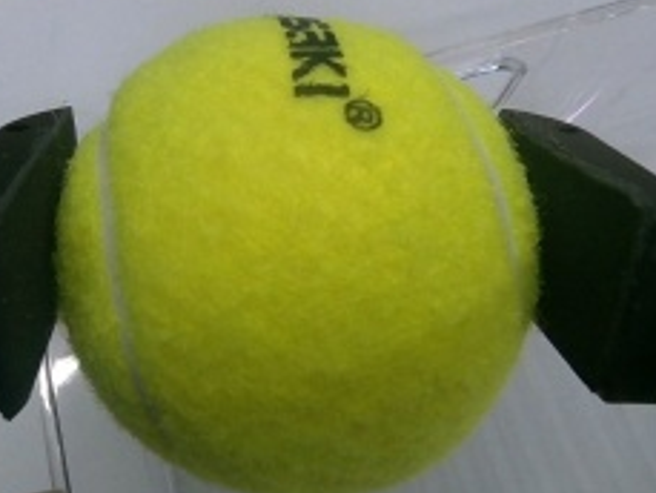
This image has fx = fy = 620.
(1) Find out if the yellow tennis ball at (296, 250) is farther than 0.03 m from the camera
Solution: yep
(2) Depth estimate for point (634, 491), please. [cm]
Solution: 18.7
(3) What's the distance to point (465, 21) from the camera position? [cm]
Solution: 23.2
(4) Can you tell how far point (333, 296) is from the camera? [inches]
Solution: 2.5
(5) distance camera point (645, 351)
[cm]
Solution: 8.6
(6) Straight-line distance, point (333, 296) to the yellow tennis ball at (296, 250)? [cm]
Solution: 0.6
